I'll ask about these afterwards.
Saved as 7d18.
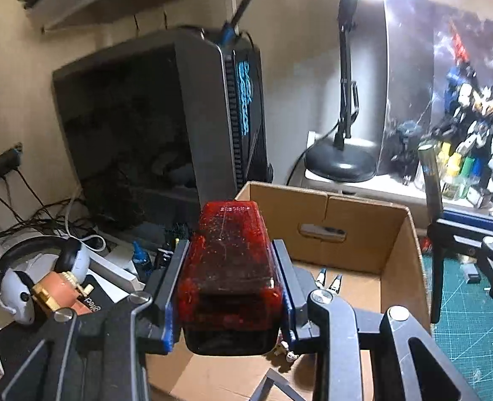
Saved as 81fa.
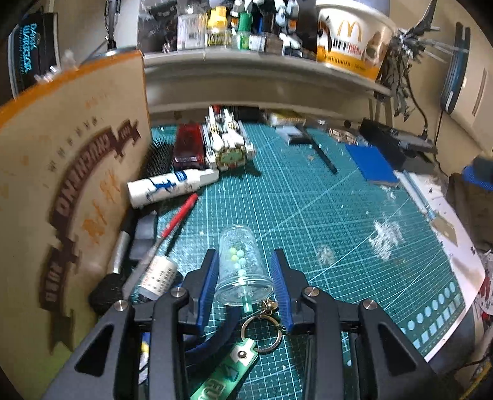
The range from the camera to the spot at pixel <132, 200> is 0.16 m.
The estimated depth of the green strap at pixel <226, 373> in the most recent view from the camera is 0.09 m.
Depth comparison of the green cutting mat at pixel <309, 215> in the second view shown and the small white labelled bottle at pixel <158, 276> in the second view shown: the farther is the green cutting mat.
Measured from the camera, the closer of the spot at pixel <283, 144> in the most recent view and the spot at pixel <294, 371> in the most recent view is the spot at pixel <294, 371> in the most recent view.
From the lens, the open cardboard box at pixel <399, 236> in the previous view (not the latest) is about 0.37 m away.
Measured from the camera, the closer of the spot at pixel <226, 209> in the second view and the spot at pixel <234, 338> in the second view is the spot at pixel <234, 338> in the second view.
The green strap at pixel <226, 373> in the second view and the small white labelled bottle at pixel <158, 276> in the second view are 0.09 m apart.
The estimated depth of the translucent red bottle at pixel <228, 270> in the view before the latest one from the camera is 0.09 m.
